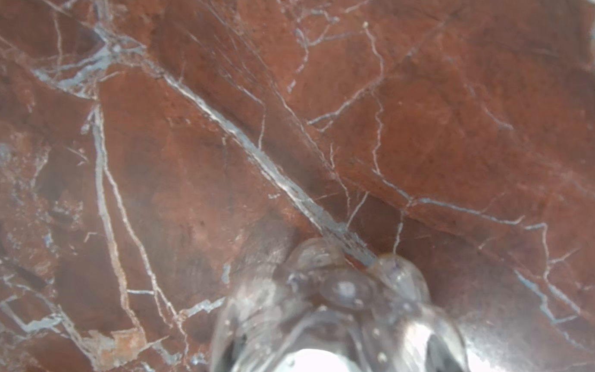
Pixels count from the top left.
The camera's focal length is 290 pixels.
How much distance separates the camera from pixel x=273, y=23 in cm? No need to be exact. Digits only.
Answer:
10
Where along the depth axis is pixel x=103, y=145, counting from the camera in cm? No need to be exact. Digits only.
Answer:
12
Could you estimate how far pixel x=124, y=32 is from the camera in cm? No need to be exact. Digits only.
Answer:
11
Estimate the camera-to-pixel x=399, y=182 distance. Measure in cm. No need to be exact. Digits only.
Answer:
9
